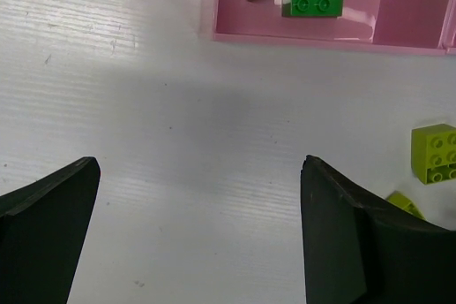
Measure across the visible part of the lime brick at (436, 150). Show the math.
Physical size ≈ 5.1 cm
Edge pixels: (436, 125), (436, 182)
Apparent size = 182 - 125 = 57 px
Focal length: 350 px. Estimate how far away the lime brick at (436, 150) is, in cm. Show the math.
Depth = focal length · physical size / apparent size = 350 · 5.1 / 57 = 31.3 cm
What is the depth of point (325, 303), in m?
0.10
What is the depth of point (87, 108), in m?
0.27
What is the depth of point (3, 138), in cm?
27.0
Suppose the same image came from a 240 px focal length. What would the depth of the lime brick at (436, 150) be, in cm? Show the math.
Depth = focal length · physical size / apparent size = 240 · 5.1 / 57 = 21.5 cm
